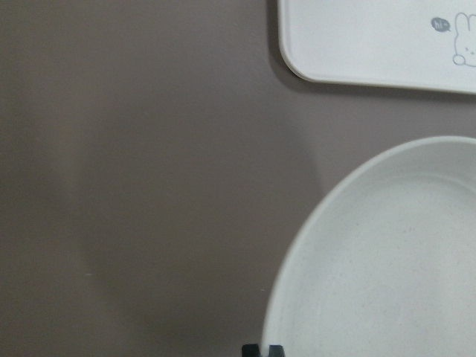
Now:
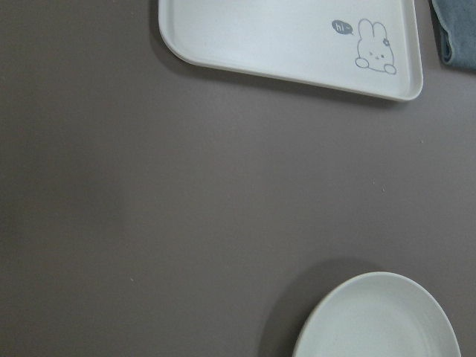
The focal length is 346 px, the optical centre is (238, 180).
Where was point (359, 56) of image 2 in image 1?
[456, 53]
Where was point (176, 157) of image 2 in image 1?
[302, 175]
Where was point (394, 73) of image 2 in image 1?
out of view
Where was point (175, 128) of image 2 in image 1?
[300, 147]
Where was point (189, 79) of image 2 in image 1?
[308, 97]
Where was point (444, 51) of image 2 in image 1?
out of view
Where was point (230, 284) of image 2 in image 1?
hidden
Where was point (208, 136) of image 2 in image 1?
[328, 152]
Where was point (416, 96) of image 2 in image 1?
out of view
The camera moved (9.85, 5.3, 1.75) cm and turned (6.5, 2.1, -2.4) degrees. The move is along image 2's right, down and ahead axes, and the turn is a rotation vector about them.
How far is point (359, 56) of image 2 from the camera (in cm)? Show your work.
In image 1: (456, 53)
Lens distortion: small
Without the rotation = (456, 53) rotated by (-6.5, -2.1, 2.4) degrees = (436, 107)
Shift in x = 436 - 359 = 77 px
Pixels from centre = 436 - 238 = 198 px
Depth = (focal length · move right - pixels from centre · move ahead) / shift = (346 · 9.85 - 198 · 1.75) / 77 = (3408.1 - 346.5) / 77 = 3061.6 / 77 = 39.8 cm
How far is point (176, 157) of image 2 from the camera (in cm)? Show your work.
In image 1: (302, 175)
Lens distortion: small
Without the rotation = (302, 175) rotated by (-6.5, -2.1, 2.4) degrees = (289, 217)
Shift in x = 289 - 176 = 113 px
Pixels from centre = 289 - 238 = 51 px
Depth = (focal length · move right - pixels from centre · move ahead) / shift = (346 · 9.85 - 51 · 1.75) / 113 = (3408.1 - 89.25) / 113 = 3318.85 / 113 = 29.4 cm
